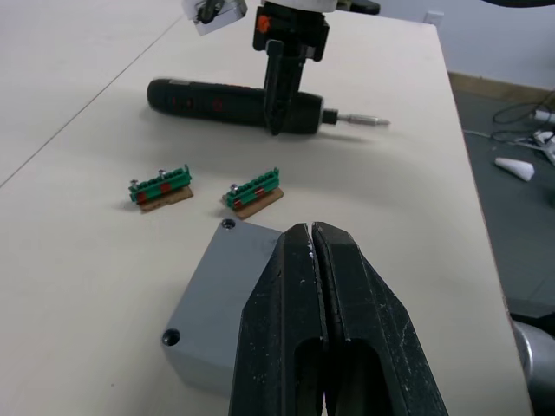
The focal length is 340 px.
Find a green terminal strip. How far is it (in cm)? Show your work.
Location: (266, 182)
Edges: (226, 203), (278, 177)
Size in the image = √((278 - 226)² + (203 - 177)²) = 58 px
Physical size ≈ 4.5 cm
Depth = focal length × physical size / size in the image = 340 × 4.5 / 58 = 26.4 cm
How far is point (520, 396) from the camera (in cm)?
19.3
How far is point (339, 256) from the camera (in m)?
0.073
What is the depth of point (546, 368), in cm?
27.8
